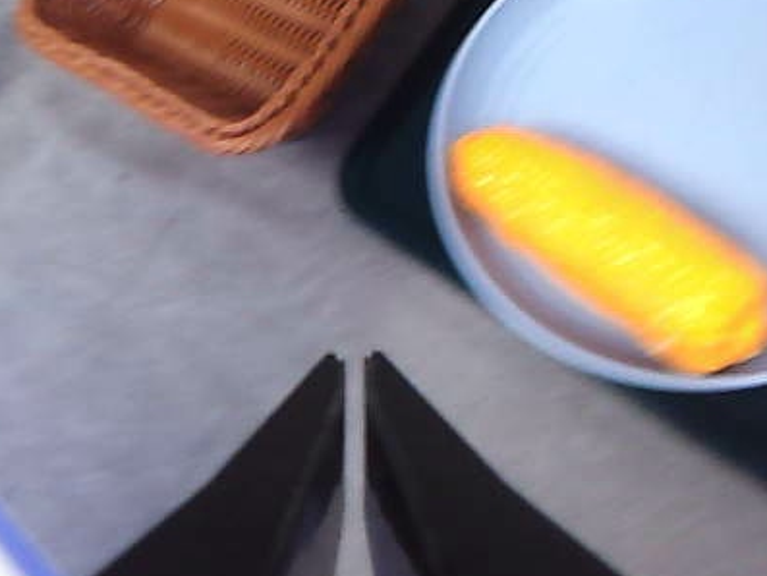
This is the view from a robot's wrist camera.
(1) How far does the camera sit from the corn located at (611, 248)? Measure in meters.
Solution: 0.299 m.
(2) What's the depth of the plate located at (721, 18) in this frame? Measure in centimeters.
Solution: 36.2 cm.
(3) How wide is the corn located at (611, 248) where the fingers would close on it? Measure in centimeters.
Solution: 4.8 cm.
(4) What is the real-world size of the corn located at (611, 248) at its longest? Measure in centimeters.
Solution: 12.8 cm.
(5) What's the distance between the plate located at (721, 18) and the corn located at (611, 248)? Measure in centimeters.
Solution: 12.7 cm.
